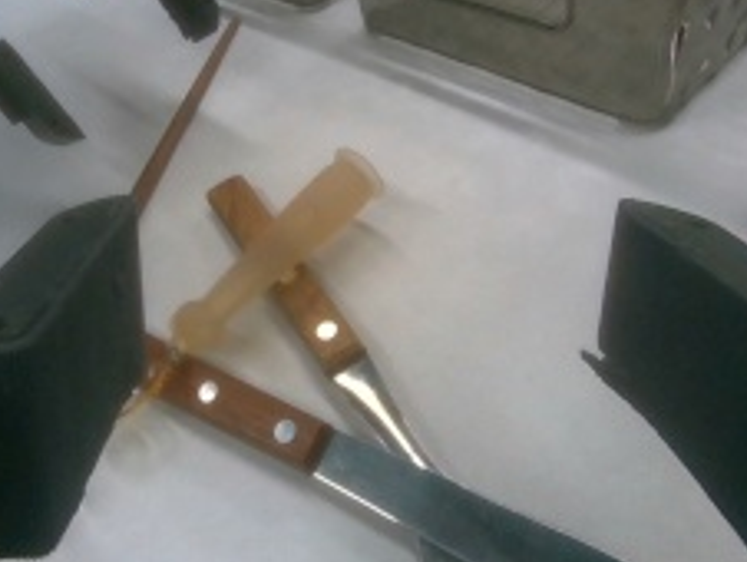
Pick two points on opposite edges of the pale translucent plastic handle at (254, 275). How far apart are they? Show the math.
Physical span ~ 8.2 cm
Edge pixels: (181, 348), (366, 164)
Span in the image = sqrt((366 - 181)**2 + (348 - 164)**2) = 261 px
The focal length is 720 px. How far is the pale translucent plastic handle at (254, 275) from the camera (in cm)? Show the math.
Distance = focal length * physical span / span in the image = 720 * 8.2 / 261 = 22.6 cm
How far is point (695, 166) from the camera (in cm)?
23.3
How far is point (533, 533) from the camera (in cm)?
15.4
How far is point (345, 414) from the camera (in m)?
0.196
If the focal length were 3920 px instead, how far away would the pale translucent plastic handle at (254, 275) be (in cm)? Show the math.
Distance = focal length * physical span / span in the image = 3920 * 8.2 / 261 = 123.2 cm
